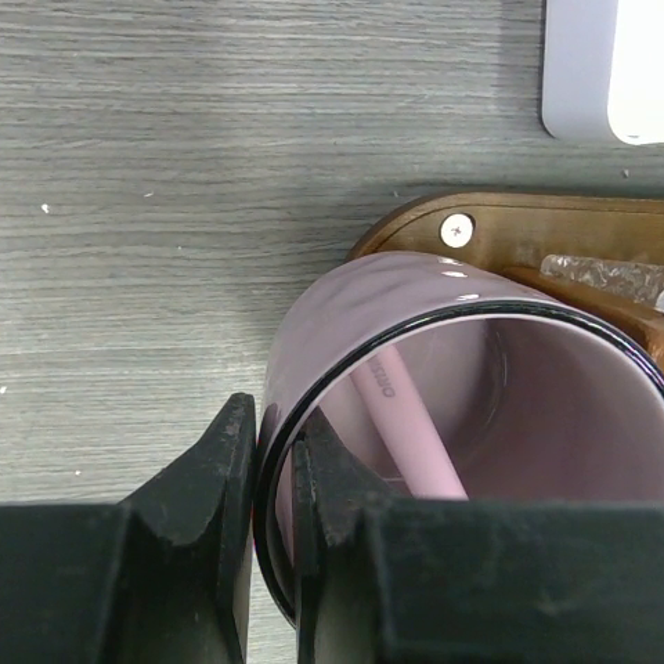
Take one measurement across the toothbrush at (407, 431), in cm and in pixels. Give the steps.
Physical size ≈ 1.3 cm
Edge pixels: (385, 443), (431, 420)
Size in the image = √((431 - 385)² + (443 - 420)²) = 51 px
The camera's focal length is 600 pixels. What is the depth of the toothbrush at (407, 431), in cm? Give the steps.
Depth = focal length × physical size / size in the image = 600 × 1.3 / 51 = 15.3 cm
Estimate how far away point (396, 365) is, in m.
0.162
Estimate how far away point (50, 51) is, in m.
0.196
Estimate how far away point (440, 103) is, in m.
0.219
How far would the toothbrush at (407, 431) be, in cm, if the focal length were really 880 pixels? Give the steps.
Depth = focal length × physical size / size in the image = 880 × 1.3 / 51 = 22.4 cm
